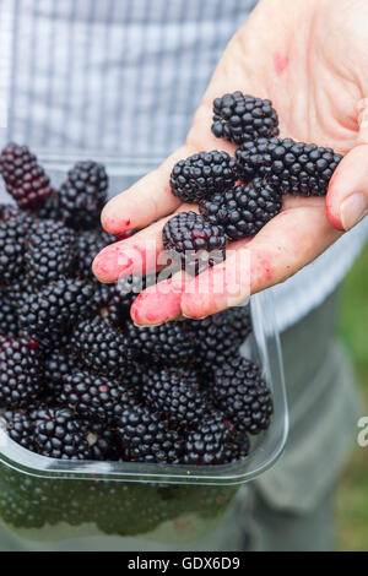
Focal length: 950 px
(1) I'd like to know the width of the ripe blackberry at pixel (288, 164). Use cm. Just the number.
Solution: 1.6
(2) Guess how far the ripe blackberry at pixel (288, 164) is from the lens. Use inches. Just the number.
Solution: 11.3
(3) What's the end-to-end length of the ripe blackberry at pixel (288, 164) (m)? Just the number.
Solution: 0.030
